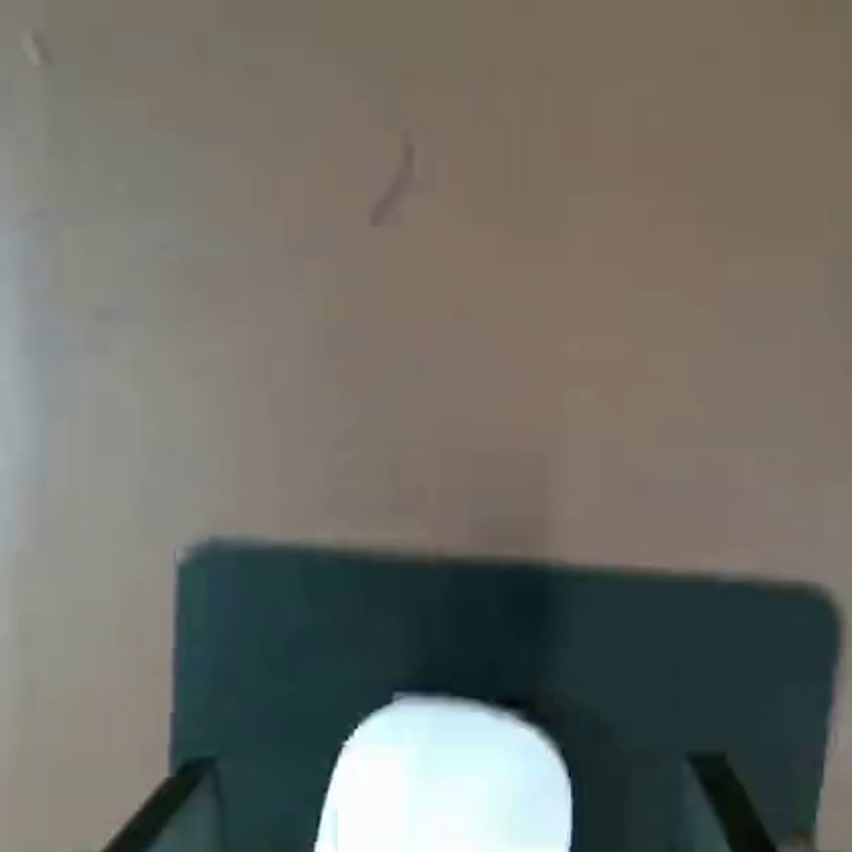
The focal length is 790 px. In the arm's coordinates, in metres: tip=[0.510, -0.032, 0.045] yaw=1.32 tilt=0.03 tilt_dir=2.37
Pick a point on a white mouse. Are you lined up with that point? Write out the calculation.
White mouse: pixel (444, 844)
Going straight down, the gripper lands at: (462, 731)
Gap right in the picture ≈ -0.004 m
Gap up in the picture ≈ -0.023 m
Picture right, in the arm's axes = (cos(yaw), sin(yaw)) = (cos(1.32), sin(1.32)) = (0.248, 0.969)
Picture up, in the arm's axes = (-sin(yaw), cos(yaw)) = (-0.969, 0.248)
Move = gap right × picture right + gap up × picture up = -0.004 × (0.248, 0.969) + (-0.023) × (-0.969, 0.248) = (0.021, -0.010) m
Target = tip + move = (0.510, -0.032) + (0.021, -0.010) = (0.531, -0.042) m
Length of the move = √(0.021² + (-0.010)²) = 0.023 m
Lined up (within 0.02 m)? 0.023 ≥ 0.02, so no
